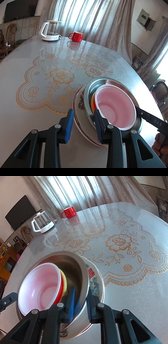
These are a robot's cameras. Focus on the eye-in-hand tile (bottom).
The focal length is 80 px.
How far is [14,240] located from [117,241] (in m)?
2.910

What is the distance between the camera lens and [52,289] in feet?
0.531

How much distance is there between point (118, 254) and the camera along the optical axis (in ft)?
0.693

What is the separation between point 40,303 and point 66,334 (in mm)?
87

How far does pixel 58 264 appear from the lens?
169 mm

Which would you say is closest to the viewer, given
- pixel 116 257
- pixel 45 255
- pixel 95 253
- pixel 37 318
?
pixel 37 318

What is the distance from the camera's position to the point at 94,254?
241 mm

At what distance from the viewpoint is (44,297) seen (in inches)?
5.99

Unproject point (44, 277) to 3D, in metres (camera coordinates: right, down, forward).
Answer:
(-0.087, 0.037, 0.166)

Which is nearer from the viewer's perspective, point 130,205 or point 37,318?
point 37,318

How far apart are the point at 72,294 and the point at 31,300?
0.113 meters

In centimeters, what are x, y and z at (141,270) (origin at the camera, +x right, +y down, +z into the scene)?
(13.1, 2.0, 15.8)

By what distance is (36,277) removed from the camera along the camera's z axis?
161 millimetres

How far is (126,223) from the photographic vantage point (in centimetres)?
30.0

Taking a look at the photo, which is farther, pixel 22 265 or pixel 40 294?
pixel 22 265

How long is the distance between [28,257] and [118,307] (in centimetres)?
50.3

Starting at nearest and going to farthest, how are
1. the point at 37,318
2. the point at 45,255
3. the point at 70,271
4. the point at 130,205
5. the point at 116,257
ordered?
1. the point at 37,318
2. the point at 70,271
3. the point at 116,257
4. the point at 45,255
5. the point at 130,205

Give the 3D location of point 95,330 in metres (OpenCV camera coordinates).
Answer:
(0.023, 0.125, 0.108)

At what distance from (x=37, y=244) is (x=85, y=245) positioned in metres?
0.375

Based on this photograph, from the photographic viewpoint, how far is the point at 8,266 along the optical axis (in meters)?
1.995

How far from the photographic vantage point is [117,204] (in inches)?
21.08

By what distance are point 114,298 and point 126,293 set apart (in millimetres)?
27
